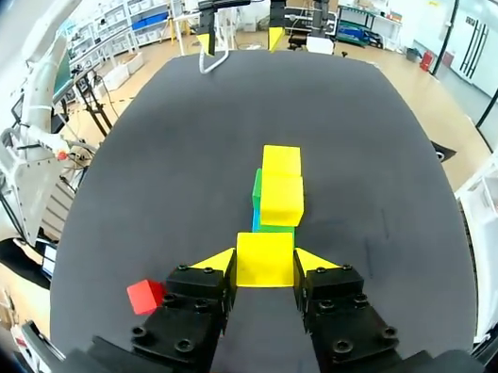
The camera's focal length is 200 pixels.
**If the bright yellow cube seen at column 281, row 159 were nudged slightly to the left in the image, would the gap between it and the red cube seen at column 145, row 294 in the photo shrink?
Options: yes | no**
yes

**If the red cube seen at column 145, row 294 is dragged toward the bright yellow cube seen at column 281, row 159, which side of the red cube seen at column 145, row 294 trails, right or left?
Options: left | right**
left

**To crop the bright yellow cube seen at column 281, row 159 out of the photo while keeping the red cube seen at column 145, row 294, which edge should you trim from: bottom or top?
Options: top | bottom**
top

